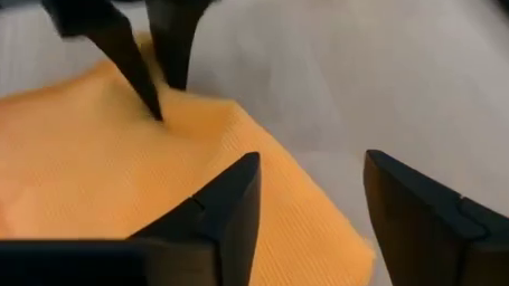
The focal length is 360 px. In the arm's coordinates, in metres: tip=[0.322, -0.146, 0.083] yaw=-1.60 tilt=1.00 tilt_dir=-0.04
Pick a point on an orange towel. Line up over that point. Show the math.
Orange towel: at (53, 169)
Spot straight below the gripper: (297, 240)
Error right in the image ~ -0.134 m
Error up in the image ~ 0.040 m
Image right, in the arm's axes = (cos(yaw), sin(yaw)) = (cos(-1.60), sin(-1.60)) = (-0.029, -1.000)
Image up, in the arm's axes = (-sin(yaw), cos(yaw)) = (1.000, -0.029)
Move = error right * image right + error up * image up = -0.134 * (-0.029, -1.000) + 0.040 * (1.000, -0.029) = (0.044, 0.133) m
New position = tip + move = (0.322, -0.146) + (0.044, 0.133) = (0.366, -0.013) m
Length of the move = sqrt(0.044**2 + 0.133**2) = 0.140 m
Lined up before moving (within 0.02 m)? 0.140 >= 0.02, so no
